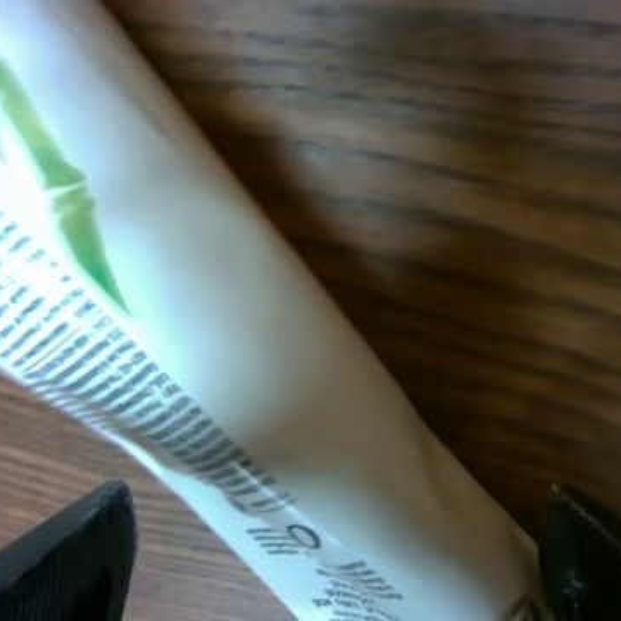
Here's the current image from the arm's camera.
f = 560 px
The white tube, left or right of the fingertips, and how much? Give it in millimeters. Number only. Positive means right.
-45
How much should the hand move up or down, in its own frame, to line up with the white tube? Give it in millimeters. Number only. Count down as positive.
-54
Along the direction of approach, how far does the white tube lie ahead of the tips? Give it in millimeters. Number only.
7
